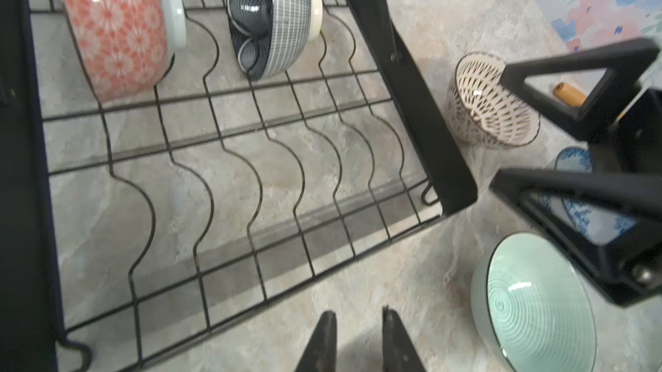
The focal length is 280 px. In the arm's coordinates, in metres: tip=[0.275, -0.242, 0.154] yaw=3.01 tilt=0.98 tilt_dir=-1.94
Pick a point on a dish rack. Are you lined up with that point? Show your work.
Dish rack: at (421, 115)
Going straight down, the gripper lands at: (300, 317)
Error right in the image: about 0.094 m
Error up in the image: about 0.162 m
Image right, in the arm's axes = (cos(yaw), sin(yaw)) = (cos(3.01), sin(3.01)) = (-0.991, 0.131)
Image up, in the arm's axes = (-sin(yaw), cos(yaw)) = (-0.131, -0.991)
Move = error right * image right + error up * image up = 0.094 * (-0.991, 0.131) + 0.162 * (-0.131, -0.991) = (-0.114, -0.148) m
New position = tip + move = (0.275, -0.242) + (-0.114, -0.148) = (0.161, -0.390) m
Length of the move = sqrt((-0.114)^2 + (-0.148)^2) = 0.187 m
Lined up (within 0.02 m)? 0.187 >= 0.02, so no
